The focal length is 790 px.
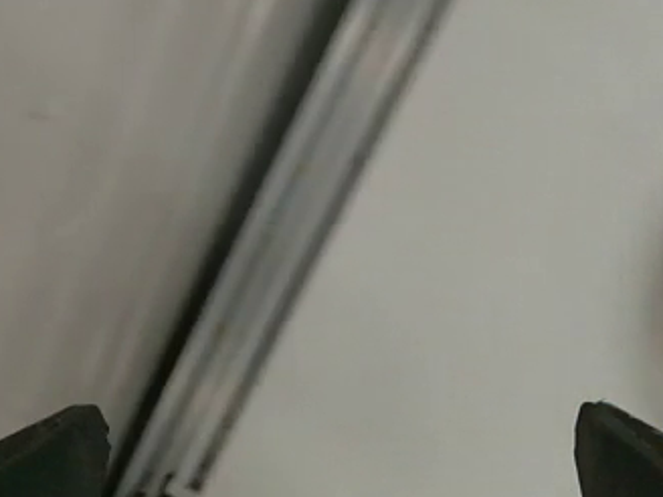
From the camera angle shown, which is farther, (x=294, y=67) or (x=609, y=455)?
(x=294, y=67)

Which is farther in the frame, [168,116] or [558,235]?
[168,116]

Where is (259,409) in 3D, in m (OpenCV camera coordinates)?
(-0.041, 0.092, 0.446)

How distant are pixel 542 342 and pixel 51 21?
13.15 inches

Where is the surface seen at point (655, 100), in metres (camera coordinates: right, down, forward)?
(0.160, -0.073, 0.392)

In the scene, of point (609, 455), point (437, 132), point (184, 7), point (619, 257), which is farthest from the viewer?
point (184, 7)

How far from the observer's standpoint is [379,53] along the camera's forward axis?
0.44 metres

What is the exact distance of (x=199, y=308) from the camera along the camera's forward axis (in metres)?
0.49

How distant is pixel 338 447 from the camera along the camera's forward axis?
1.420ft

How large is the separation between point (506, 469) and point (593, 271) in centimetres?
11.3

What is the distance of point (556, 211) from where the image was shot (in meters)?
0.40

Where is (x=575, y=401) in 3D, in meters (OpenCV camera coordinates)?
(0.126, 0.079, 0.398)

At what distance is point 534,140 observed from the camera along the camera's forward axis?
40.8 cm

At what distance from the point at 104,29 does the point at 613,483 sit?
16.66 inches

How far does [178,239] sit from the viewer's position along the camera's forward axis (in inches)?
18.41

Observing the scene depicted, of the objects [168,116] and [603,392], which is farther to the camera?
[168,116]

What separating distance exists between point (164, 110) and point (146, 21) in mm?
50

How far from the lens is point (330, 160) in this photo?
1.459 feet

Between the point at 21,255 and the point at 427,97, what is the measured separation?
0.26 meters

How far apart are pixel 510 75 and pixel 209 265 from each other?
0.20 m

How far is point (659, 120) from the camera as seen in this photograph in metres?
0.39

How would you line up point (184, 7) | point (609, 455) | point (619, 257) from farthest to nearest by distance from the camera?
point (184, 7) > point (619, 257) > point (609, 455)

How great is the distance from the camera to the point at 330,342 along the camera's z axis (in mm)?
435
